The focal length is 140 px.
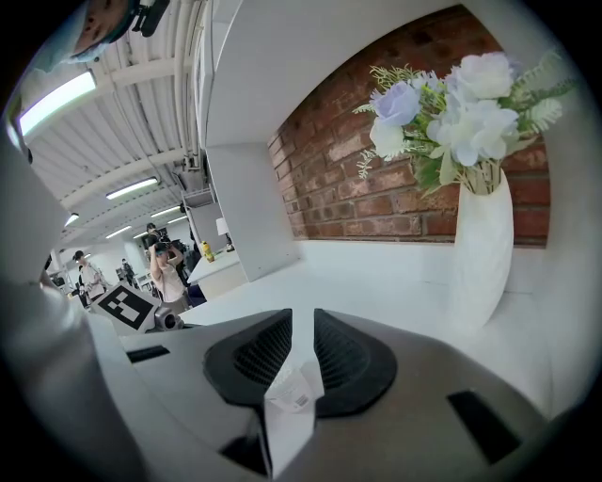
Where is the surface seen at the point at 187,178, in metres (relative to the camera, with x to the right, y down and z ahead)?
(-2.991, -1.621, 2.938)

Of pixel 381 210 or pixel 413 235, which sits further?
pixel 381 210

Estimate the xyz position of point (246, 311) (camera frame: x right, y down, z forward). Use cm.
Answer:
(-14.3, 18.4, 33.1)

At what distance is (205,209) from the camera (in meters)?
2.15

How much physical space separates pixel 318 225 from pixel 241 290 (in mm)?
379

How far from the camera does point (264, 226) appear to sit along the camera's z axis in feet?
1.73

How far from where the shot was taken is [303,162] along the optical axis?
0.50m

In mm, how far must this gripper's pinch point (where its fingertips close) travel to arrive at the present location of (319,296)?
237

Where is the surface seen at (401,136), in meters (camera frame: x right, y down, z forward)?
(0.086, -0.090, 0.091)

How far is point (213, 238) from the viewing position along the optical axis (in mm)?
2208

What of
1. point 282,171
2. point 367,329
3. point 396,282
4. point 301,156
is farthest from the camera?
point 282,171

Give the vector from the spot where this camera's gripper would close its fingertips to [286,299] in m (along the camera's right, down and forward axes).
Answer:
(-0.033, 0.099, 0.238)

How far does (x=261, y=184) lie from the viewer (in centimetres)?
51.0

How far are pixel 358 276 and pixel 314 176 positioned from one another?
1.203 ft

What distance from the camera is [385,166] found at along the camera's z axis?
0.29 m

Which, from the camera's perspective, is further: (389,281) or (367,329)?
(389,281)

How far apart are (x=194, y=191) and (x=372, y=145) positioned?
5.20 m

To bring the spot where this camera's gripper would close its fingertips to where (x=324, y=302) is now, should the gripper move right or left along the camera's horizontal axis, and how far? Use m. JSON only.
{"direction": "right", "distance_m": 0.057}

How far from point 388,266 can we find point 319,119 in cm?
47.6

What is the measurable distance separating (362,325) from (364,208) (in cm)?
36.5

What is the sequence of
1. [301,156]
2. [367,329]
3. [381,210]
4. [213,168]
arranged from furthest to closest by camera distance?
[301,156] > [213,168] > [381,210] > [367,329]

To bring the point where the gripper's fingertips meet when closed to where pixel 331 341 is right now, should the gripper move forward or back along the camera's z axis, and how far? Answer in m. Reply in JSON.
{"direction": "back", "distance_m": 0.025}

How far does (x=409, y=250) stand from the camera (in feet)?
0.81

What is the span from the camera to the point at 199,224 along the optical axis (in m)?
2.09

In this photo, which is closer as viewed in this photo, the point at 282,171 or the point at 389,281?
the point at 389,281

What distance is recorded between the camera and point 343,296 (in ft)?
0.97

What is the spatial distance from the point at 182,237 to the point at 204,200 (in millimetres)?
1925
